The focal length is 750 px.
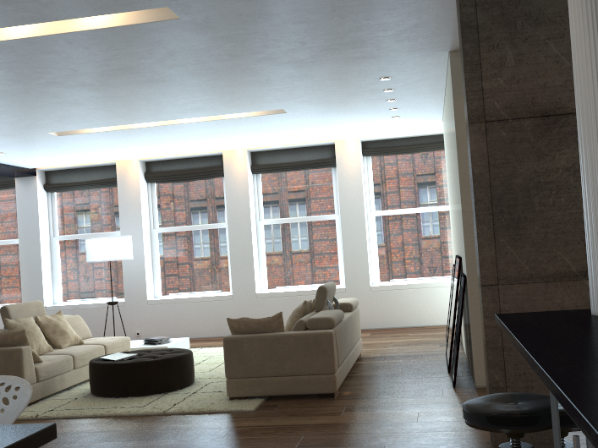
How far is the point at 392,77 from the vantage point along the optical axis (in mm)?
7571

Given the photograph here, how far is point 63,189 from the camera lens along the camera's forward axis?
42.5 ft

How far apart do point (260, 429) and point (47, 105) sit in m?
4.20

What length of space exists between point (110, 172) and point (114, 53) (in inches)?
278

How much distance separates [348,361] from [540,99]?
3.80 m

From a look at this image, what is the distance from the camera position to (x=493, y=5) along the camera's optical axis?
4627mm

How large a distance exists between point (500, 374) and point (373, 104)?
4988mm

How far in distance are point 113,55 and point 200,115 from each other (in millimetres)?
2847

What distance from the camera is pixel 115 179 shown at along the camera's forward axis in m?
12.7

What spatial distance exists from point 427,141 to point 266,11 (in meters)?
7.08

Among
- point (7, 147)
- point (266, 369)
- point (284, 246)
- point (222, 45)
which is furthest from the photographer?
point (284, 246)

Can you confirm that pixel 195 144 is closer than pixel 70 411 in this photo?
No

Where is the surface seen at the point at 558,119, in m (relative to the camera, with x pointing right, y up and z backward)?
(1.58, 0.64, -4.54)

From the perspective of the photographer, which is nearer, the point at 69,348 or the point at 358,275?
the point at 69,348

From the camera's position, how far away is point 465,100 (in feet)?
15.4

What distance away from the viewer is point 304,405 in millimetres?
6386

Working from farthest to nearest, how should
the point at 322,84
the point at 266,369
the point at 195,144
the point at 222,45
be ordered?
the point at 195,144 > the point at 322,84 > the point at 266,369 > the point at 222,45

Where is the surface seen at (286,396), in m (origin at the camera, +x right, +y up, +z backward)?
(-0.12, -1.57, -6.85)

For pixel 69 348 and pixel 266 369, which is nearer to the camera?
pixel 266 369

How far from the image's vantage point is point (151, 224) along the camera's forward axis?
12.7 meters

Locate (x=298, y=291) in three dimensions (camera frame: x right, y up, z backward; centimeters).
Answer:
(-1, -107, -1195)

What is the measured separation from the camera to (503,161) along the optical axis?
4597 mm

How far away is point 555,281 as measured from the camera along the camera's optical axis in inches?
178
